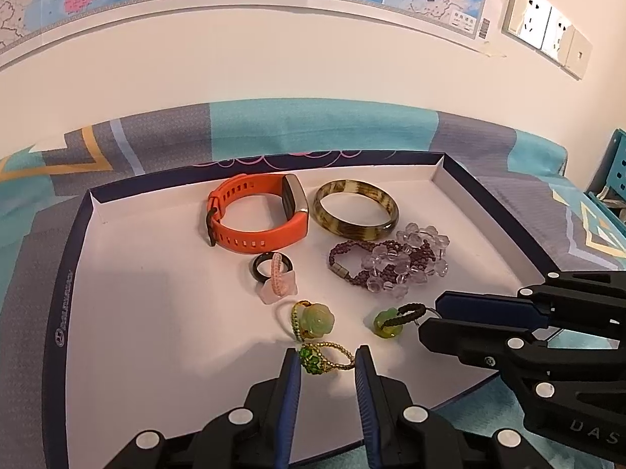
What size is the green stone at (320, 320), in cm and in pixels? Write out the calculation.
True span: about 1.7 cm
Endpoints: (298, 320), (334, 320)
Span in pixels = 334 - 298 = 36 px
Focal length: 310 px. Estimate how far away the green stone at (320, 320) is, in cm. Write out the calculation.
Distance = focal length * true span / span in pixels = 310 * 1.7 / 36 = 14.6 cm
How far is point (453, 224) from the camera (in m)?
0.234
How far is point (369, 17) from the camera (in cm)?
22.0
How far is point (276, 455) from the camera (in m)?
0.069
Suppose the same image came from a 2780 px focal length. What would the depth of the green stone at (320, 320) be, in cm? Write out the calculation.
Distance = focal length * true span / span in pixels = 2780 * 1.7 / 36 = 131.3 cm
